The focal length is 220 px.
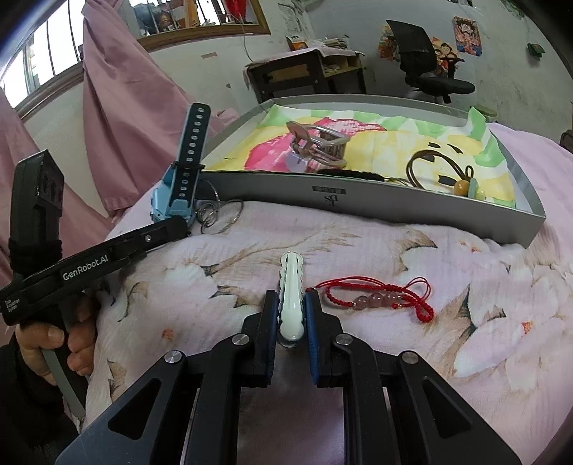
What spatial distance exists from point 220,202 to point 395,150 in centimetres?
19.0

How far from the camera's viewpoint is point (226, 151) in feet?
0.880

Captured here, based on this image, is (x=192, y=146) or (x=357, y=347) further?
(x=192, y=146)

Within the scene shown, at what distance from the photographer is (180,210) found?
0.159 meters

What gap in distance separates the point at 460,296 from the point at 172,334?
0.156m

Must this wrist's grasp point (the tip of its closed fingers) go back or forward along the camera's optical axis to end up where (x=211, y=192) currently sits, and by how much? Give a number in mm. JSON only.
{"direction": "forward", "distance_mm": 64}

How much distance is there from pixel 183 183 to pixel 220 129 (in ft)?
2.014

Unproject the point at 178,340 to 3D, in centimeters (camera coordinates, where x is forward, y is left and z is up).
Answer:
(9.4, 5.6, -5.1)

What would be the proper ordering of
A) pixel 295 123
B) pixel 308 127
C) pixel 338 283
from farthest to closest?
pixel 308 127, pixel 295 123, pixel 338 283

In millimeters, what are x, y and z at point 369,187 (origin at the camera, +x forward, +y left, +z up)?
(130, -51, 34)

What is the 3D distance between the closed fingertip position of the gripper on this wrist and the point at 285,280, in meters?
0.019

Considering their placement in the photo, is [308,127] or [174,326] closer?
[174,326]

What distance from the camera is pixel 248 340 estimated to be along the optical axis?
0.244 feet

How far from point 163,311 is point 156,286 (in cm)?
1.8

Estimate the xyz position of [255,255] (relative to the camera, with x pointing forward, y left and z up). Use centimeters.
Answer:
(13.6, 2.0, -0.9)

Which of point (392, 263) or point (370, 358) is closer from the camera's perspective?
point (370, 358)

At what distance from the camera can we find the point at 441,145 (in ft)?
0.666

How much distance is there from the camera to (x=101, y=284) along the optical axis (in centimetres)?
13.4

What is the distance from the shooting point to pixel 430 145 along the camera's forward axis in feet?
0.673

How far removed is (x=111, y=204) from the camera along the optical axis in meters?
0.494

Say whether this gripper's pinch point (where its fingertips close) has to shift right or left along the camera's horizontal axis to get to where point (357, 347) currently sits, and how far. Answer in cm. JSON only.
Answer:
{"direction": "right", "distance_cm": 2.4}

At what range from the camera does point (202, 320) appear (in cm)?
10.5

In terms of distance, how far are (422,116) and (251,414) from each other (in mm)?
393

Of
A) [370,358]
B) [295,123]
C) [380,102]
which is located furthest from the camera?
[380,102]

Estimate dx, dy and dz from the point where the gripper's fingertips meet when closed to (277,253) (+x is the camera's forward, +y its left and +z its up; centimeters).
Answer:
(0.7, 0.8, 2.9)

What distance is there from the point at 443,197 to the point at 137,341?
0.201 m

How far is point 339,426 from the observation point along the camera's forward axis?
68 millimetres
